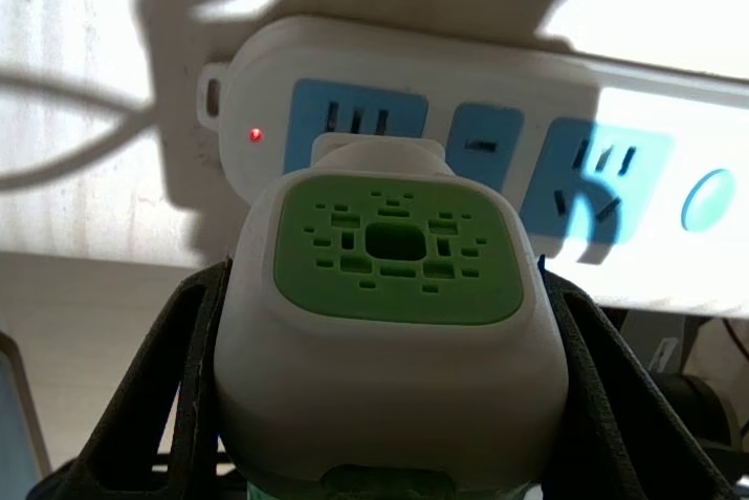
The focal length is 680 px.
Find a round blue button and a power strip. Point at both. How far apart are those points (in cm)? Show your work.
Round blue button: at (711, 195), depth ~ 18.6 cm
Power strip: at (675, 176), depth ~ 18.4 cm
Difference across the image ~ 1.2 cm
Depth difference = 18.6 - 18.4 = 0.2 cm
Distance = sqrt(difference across the image**2 + depth difference**2) = sqrt(1.2**2 + 0.2**2) = 1.2 cm
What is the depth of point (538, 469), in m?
0.092
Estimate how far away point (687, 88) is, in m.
0.178
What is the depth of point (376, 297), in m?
0.088
